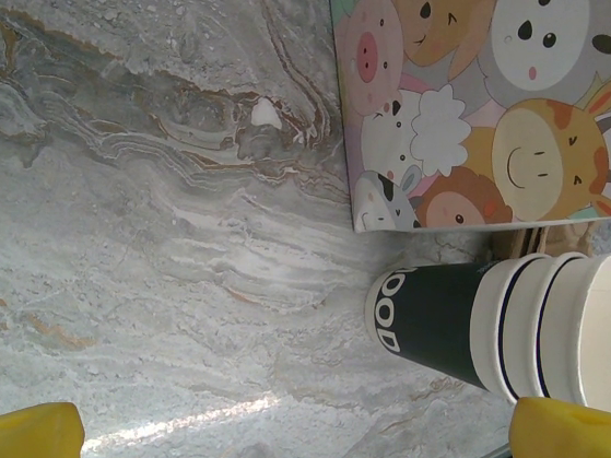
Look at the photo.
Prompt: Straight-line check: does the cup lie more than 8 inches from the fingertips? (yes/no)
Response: no

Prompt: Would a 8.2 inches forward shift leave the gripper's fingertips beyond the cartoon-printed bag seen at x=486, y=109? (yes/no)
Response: yes

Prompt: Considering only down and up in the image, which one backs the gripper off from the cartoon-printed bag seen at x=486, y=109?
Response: down

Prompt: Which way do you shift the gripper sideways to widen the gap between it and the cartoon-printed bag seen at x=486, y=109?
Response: left

